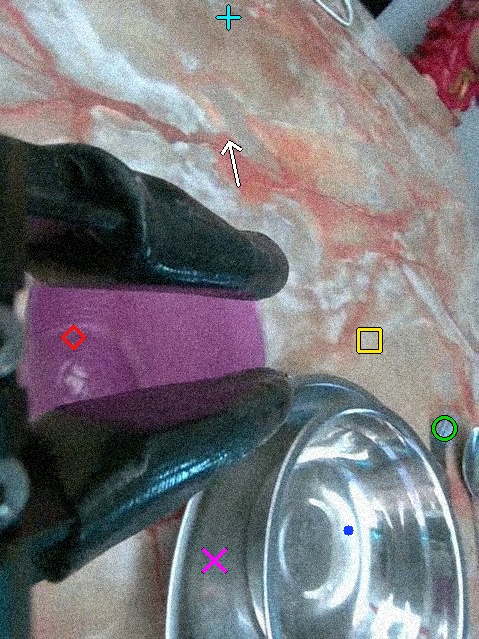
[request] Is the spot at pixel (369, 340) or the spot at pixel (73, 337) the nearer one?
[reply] spot at pixel (73, 337)
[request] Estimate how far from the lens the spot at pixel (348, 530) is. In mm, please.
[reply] 226
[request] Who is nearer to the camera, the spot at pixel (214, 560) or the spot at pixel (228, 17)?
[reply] spot at pixel (214, 560)
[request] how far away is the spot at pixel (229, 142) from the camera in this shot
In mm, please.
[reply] 305
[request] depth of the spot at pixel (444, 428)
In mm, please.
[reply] 355
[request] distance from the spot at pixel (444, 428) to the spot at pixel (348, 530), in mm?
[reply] 175
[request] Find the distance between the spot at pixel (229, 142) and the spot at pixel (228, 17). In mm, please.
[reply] 147
